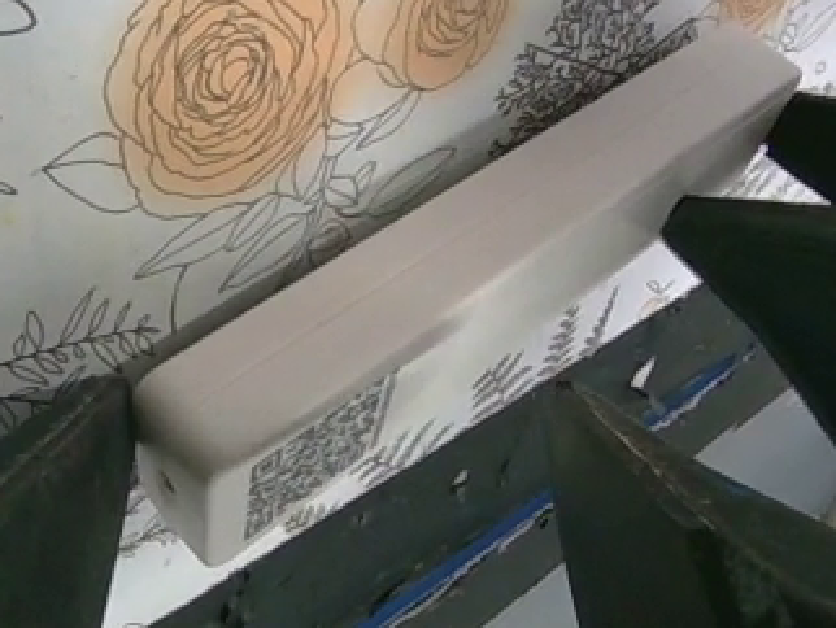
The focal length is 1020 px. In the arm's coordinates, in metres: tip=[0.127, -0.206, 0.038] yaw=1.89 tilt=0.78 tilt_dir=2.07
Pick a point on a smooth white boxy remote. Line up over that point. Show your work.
Smooth white boxy remote: at (372, 346)
Going straight down, the gripper lands at: (339, 402)
Error right in the picture ≈ 0.008 m
Error up in the picture ≈ 0.005 m
Picture right, in the arm's axes = (cos(yaw), sin(yaw)) = (cos(1.89), sin(1.89)) = (-0.314, 0.949)
Picture up, in the arm's axes = (-sin(yaw), cos(yaw)) = (-0.949, -0.314)
Move = error right × picture right + error up × picture up = 0.008 × (-0.314, 0.949) + 0.005 × (-0.949, -0.314) = (-0.007, 0.006) m
New position = tip + move = (0.127, -0.206) + (-0.007, 0.006) = (0.120, -0.200) m
Length of the move = √((-0.007)² + 0.006²) = 0.009 m
Lined up already (within 0.02 m)? 0.009 < 0.02, so yes
